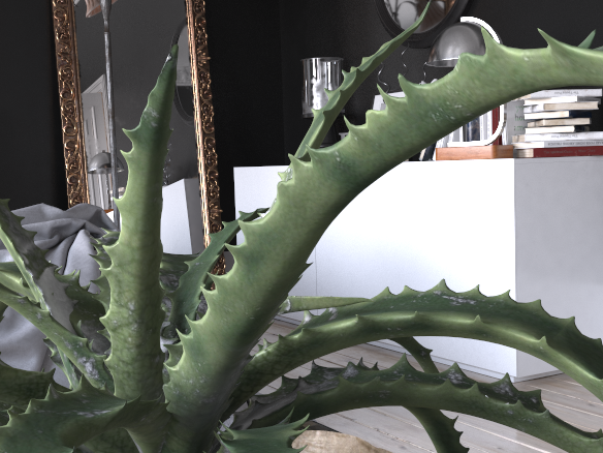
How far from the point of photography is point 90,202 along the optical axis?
5483mm

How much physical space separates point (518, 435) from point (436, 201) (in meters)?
1.24

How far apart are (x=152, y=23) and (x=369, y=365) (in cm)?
283

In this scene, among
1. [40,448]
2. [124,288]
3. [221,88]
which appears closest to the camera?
[40,448]

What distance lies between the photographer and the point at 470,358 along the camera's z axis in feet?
12.3

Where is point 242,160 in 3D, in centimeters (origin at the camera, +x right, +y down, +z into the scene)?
(-40, -44, 616)

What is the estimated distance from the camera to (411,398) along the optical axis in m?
0.35

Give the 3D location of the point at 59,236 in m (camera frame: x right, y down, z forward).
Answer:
(-0.80, 0.03, 3.02)

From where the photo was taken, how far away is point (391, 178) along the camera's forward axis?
163 inches

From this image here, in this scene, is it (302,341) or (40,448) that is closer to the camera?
(40,448)

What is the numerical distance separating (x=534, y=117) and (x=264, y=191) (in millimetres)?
1901

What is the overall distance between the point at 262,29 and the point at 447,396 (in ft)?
19.8

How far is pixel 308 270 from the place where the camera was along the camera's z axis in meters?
4.85

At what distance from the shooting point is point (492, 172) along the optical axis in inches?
141

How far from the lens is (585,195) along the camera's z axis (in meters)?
3.67

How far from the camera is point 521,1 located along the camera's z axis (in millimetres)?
4289

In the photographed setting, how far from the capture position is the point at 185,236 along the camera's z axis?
19.0 ft

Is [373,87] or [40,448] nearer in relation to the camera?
[40,448]

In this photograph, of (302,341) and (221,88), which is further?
(221,88)

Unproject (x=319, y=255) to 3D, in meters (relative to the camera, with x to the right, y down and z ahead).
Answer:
(0.09, 0.15, 4.73)

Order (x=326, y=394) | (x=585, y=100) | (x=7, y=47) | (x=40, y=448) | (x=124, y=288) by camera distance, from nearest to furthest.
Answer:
(x=40, y=448) → (x=124, y=288) → (x=326, y=394) → (x=585, y=100) → (x=7, y=47)

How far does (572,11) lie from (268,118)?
2631 millimetres

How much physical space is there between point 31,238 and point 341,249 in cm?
417
